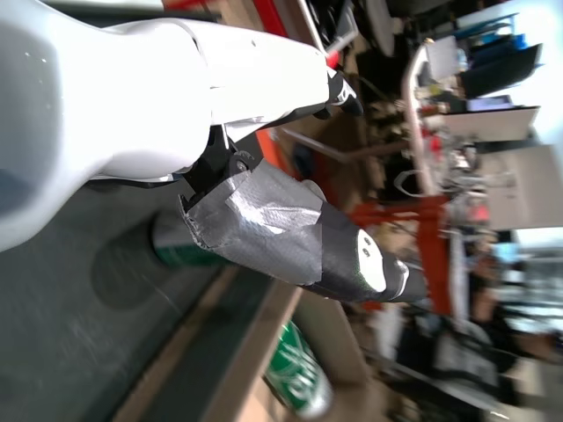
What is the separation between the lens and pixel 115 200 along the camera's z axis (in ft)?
0.831

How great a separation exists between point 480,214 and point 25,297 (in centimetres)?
173.9

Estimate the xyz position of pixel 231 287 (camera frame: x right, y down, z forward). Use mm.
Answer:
(-52, 68, 310)

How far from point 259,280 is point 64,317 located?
14.6 centimetres

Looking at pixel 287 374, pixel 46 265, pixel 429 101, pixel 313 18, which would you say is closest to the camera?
pixel 46 265

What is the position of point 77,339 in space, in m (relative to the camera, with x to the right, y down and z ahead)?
(-0.134, 0.082, 0.219)

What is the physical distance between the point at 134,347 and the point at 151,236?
0.273 feet

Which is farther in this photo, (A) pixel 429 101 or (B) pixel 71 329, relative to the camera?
(A) pixel 429 101

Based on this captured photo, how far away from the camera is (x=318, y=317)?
348 mm

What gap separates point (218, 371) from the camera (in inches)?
9.06

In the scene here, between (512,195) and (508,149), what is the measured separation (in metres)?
0.265

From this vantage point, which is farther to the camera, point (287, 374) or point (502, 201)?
point (502, 201)

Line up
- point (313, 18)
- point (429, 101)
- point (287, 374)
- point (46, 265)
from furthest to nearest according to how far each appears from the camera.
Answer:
point (429, 101)
point (313, 18)
point (287, 374)
point (46, 265)

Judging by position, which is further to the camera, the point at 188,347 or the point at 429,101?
the point at 429,101

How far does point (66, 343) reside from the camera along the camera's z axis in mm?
212

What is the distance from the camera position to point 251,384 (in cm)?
21.4

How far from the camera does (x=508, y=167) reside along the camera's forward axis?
1.654 meters

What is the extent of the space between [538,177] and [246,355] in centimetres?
179.1

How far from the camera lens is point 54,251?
0.699 feet

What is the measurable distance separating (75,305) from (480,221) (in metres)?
1.698

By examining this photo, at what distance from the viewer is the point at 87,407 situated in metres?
0.218

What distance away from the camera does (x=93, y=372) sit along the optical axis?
0.224 meters

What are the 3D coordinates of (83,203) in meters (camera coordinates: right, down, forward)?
(-0.138, -0.005, 0.232)
